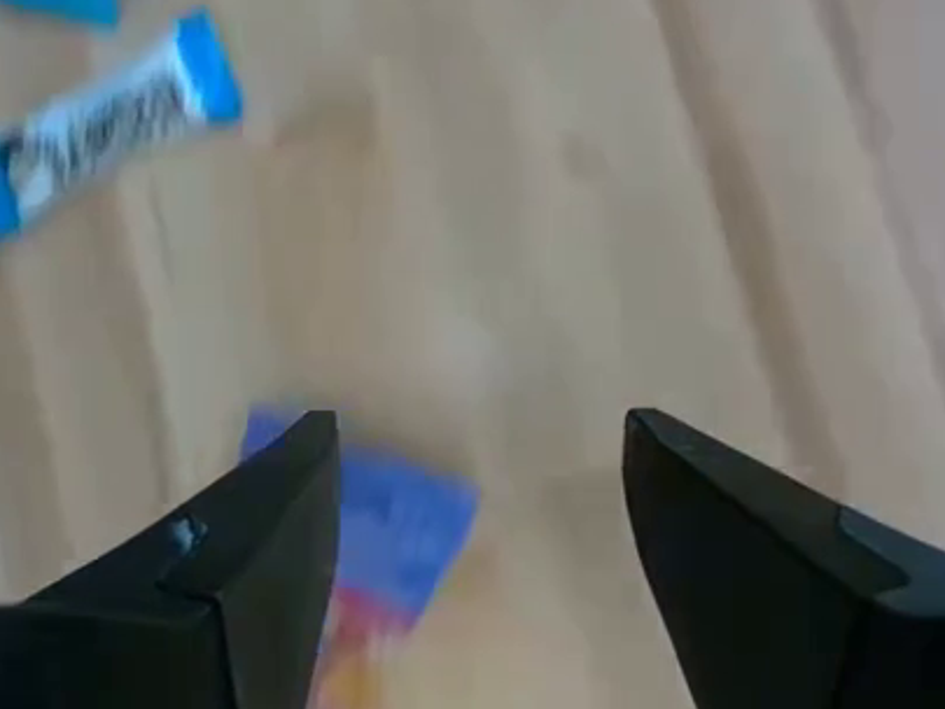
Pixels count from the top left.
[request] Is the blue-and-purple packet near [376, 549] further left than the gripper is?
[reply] Yes
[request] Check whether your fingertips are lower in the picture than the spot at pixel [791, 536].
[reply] No
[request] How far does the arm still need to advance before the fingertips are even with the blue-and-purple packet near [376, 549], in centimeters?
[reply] 8.5 cm
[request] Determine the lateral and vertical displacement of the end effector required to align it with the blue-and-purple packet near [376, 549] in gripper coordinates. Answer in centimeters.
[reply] 2.7 cm to the left, 8.2 cm down
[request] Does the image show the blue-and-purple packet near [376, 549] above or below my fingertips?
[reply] Below
